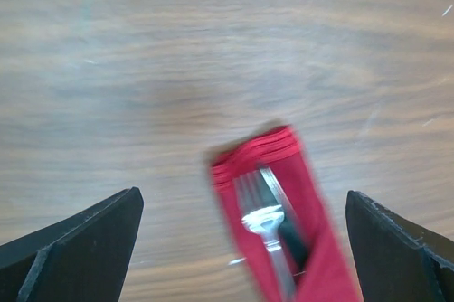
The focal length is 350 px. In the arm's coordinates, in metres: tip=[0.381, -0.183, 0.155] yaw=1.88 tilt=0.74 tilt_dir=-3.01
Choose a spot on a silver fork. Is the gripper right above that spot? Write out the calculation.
Silver fork: pixel (262, 213)
Going straight down, the gripper lands at: (221, 150)
Error right in the picture ≈ 0.032 m
Error up in the picture ≈ -0.051 m
Picture right, in the arm's axes = (cos(yaw), sin(yaw)) = (cos(1.88), sin(1.88)) = (-0.304, 0.953)
Picture up, in the arm's axes = (-sin(yaw), cos(yaw)) = (-0.953, -0.304)
Move = error right * picture right + error up * picture up = 0.032 * (-0.304, 0.953) + (-0.051) * (-0.953, -0.304) = (0.039, 0.046) m
New position = tip + move = (0.381, -0.183) + (0.039, 0.046) = (0.420, -0.137) m
Distance to move = sqrt(0.039^2 + 0.046^2) = 0.060 m
Lined up (within 0.02 m)? 0.060 >= 0.02, so no
